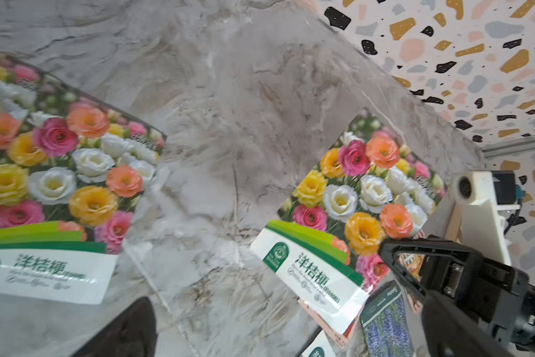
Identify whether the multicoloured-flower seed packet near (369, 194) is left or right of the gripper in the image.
right

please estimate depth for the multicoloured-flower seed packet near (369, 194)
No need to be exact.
about 256mm

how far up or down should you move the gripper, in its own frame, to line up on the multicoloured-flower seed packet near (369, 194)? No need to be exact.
57mm down

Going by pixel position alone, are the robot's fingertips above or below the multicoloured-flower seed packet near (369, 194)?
below

